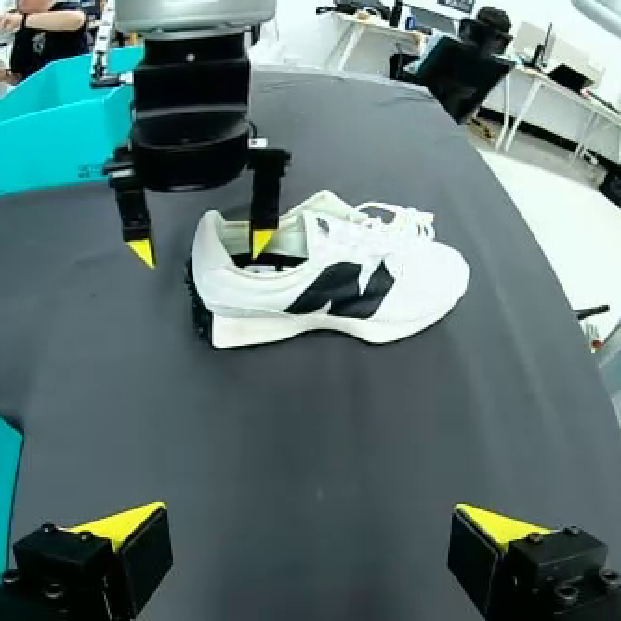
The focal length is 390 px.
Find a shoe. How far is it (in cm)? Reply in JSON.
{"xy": [350, 270], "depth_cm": 32.9}
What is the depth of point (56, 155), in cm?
42.5
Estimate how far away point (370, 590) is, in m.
0.266
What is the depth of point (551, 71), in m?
2.077
